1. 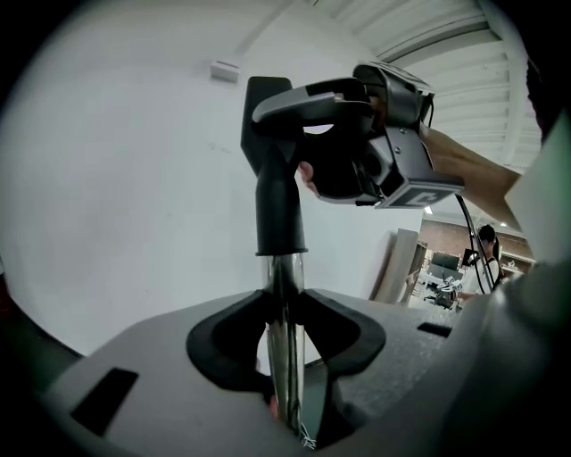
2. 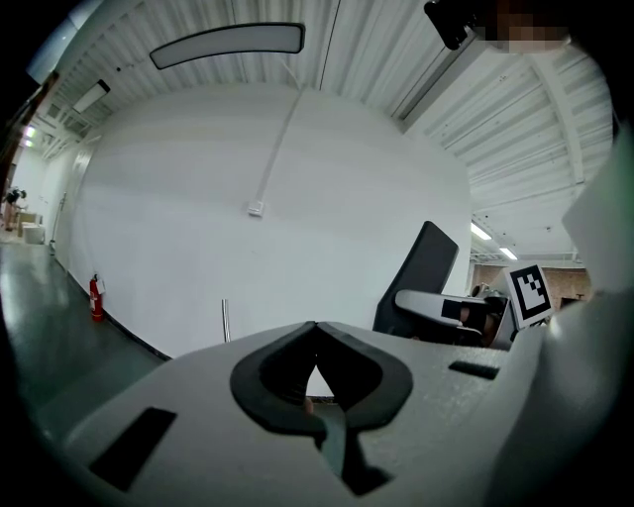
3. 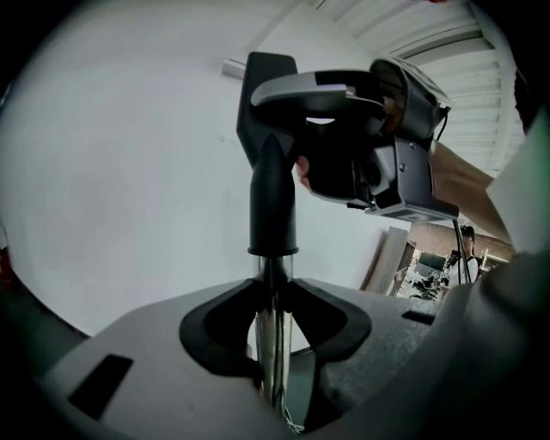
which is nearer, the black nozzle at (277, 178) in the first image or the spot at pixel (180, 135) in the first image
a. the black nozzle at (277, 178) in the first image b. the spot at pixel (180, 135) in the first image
a
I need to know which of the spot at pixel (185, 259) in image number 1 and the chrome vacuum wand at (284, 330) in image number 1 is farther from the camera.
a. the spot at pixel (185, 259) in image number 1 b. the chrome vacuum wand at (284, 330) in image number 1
a
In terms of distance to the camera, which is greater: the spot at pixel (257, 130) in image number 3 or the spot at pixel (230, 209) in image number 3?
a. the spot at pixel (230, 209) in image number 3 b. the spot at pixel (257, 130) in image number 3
a
